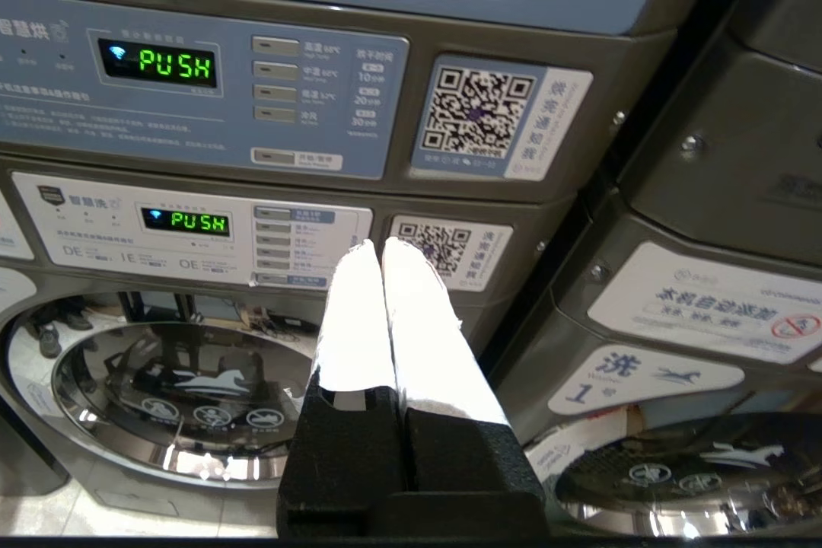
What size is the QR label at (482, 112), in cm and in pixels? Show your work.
Physical span ≈ 6.3 cm
Edge pixels: (430, 106), (521, 118)
Apparent span = √((521 - 430)² + (118 - 106)²) = 92 px
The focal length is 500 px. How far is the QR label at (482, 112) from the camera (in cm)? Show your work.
Depth = focal length × physical span / apparent span = 500 × 6.3 / 92 = 34.2 cm
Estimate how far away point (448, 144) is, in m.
0.35
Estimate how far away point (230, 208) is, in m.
0.39
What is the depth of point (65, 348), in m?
0.58
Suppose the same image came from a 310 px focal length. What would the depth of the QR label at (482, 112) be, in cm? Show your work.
Depth = focal length × physical span / apparent span = 310 × 6.3 / 92 = 21.2 cm
